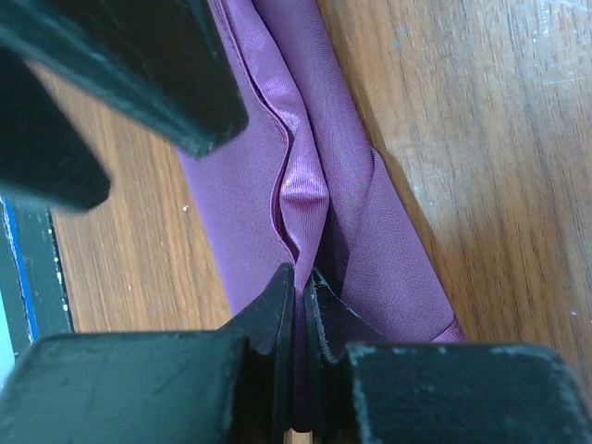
### Looking at this photo, what's the depth of the surface at column 312, row 51? Measure in centimeters.
The camera is 13.3 centimetres from the surface at column 312, row 51.

### Looking at this photo, what's the depth of the surface at column 337, row 236? Measure in centimeters.
The camera is 13.1 centimetres from the surface at column 337, row 236.

### Looking at this photo, what's the depth of the surface at column 538, row 314? Measure in centimeters.
The camera is 11.3 centimetres from the surface at column 538, row 314.

### Looking at this photo, what's the depth of the surface at column 20, row 350? Measure in centimeters.
The camera is 33.1 centimetres from the surface at column 20, row 350.

